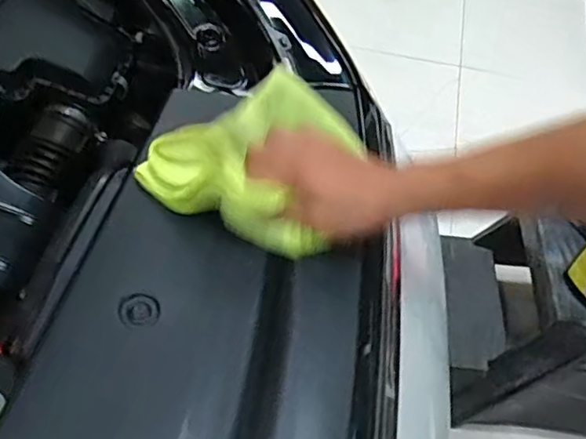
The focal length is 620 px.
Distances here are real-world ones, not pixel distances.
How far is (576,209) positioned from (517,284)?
1.264m

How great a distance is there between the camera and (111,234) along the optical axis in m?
0.580

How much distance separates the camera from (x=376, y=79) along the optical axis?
2.052 metres

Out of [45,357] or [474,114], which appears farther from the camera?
[474,114]

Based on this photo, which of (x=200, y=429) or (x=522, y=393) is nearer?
(x=200, y=429)

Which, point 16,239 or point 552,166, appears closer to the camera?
point 552,166

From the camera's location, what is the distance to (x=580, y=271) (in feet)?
3.660

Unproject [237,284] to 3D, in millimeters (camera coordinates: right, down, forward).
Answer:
(-46, 53, 504)

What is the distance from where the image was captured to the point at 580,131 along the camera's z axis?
0.413 metres

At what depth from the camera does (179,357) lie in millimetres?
474

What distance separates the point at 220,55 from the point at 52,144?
0.241 metres

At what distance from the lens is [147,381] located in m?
0.465

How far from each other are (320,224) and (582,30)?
2535 mm

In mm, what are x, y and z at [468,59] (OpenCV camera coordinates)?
(782, -714, 2737)

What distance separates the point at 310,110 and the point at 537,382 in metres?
0.910

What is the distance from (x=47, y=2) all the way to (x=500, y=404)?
1.135 meters

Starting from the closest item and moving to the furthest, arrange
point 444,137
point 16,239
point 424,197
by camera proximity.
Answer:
point 424,197 < point 16,239 < point 444,137

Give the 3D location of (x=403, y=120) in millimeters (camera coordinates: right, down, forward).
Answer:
(377, -339, 2099)

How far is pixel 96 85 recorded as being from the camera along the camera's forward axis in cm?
78.3

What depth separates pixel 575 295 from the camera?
113.9cm

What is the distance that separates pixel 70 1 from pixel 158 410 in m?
0.629

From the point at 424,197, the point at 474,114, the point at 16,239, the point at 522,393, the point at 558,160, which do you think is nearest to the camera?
the point at 558,160

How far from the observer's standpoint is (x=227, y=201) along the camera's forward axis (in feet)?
1.705
